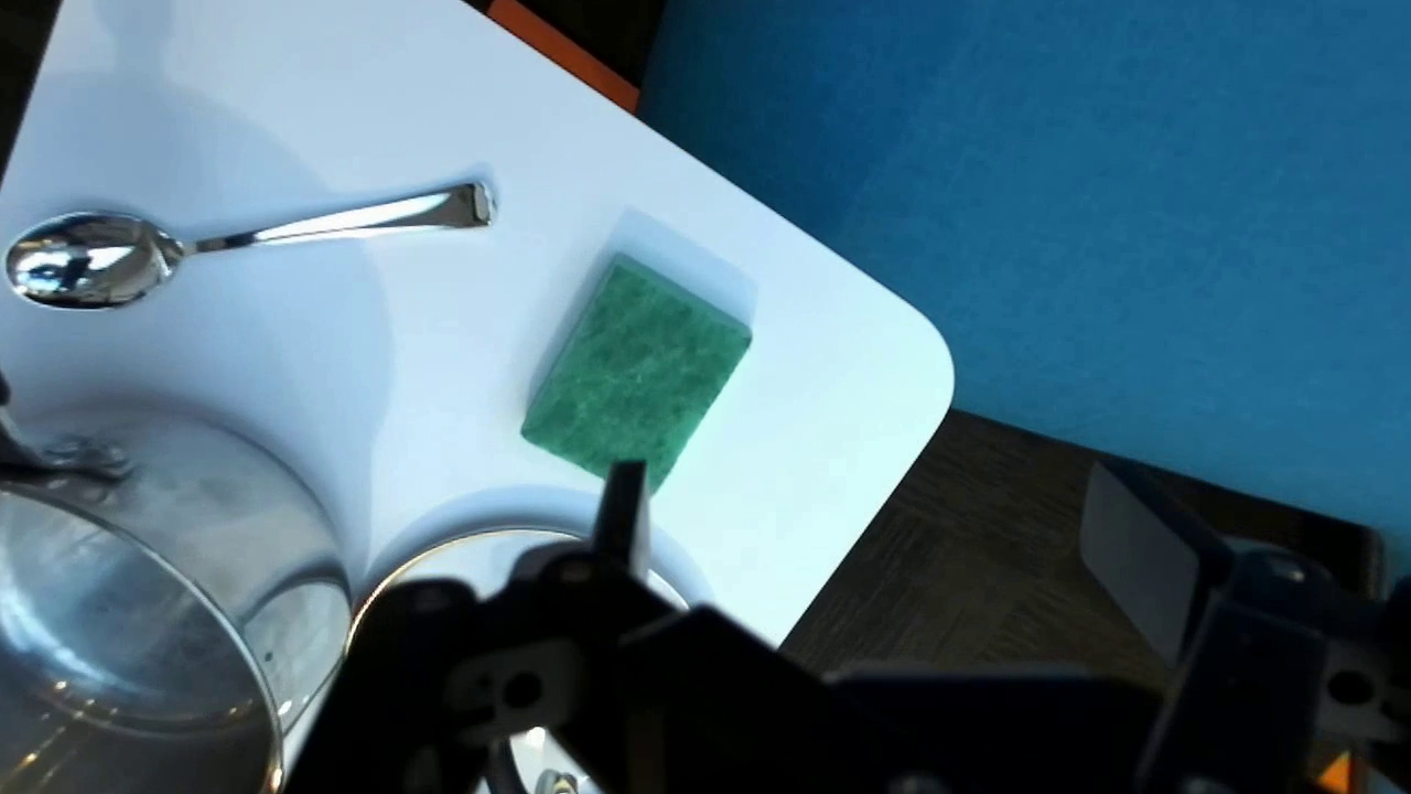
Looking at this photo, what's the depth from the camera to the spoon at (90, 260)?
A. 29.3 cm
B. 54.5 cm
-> A
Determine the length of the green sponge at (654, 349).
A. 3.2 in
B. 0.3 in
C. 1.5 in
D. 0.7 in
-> A
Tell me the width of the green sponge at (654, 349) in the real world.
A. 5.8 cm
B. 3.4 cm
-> A
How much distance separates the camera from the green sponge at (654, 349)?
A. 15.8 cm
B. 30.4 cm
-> B
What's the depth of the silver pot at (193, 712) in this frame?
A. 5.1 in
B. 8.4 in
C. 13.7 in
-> C
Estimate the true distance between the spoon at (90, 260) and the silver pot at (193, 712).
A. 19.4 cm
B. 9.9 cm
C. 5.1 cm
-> A
